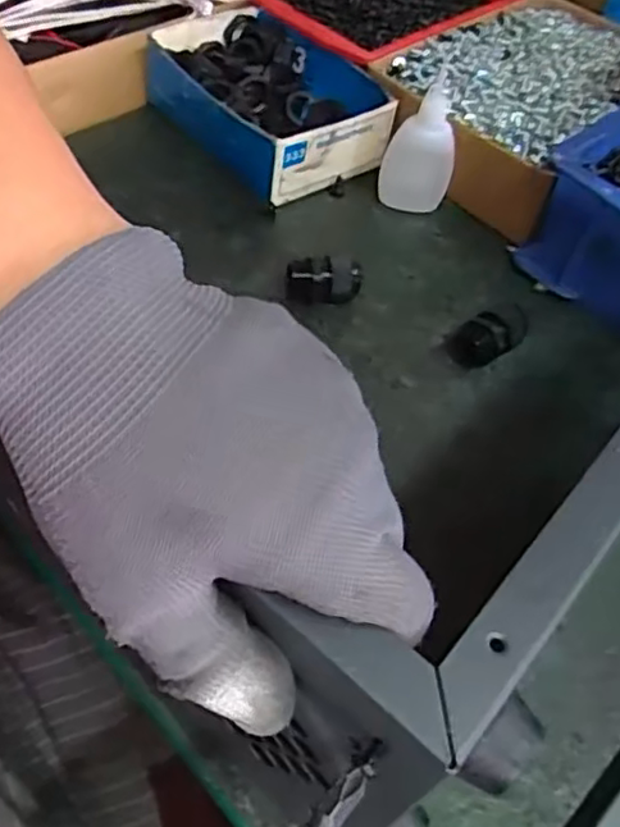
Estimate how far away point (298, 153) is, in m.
0.521
